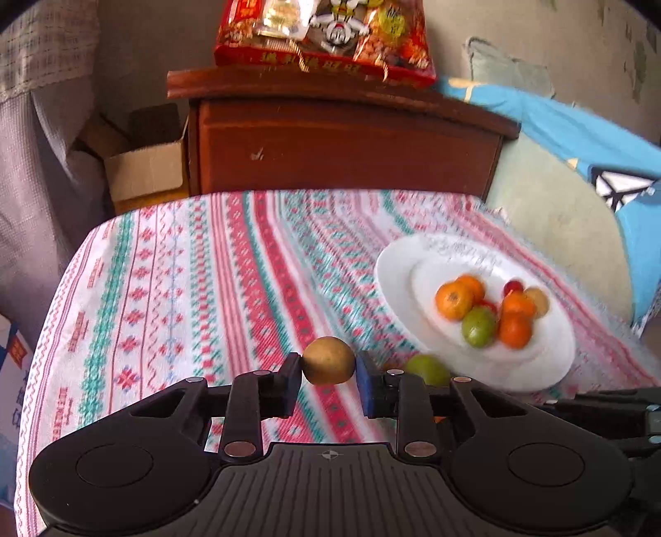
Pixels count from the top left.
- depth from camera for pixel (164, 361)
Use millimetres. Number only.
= 176
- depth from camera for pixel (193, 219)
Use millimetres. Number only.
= 294
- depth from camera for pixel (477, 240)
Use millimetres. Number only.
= 368
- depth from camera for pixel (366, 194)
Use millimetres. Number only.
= 376
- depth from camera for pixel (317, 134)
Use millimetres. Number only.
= 317
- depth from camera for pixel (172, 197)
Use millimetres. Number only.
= 413
